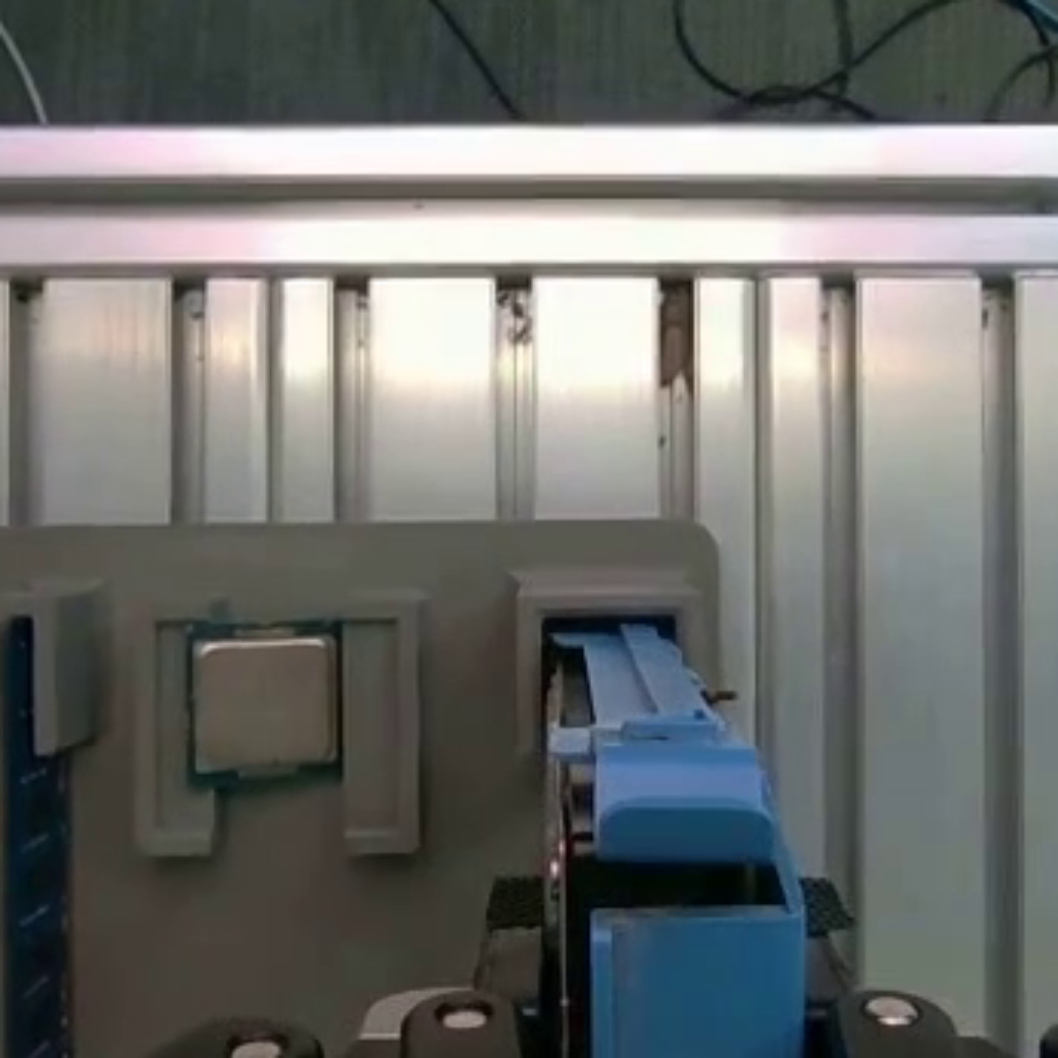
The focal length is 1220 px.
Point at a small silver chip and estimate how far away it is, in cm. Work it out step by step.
Location: (261, 689)
Edges: (194, 706), (334, 706)
Span in the image = 334 - 194 = 140 px
Real span: about 3.2 cm
Distance from the camera = focal length * real span / span in the image = 1220 * 3.2 / 140 = 27.9 cm
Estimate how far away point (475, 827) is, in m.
0.285
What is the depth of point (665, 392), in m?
0.303
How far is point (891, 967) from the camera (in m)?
0.297
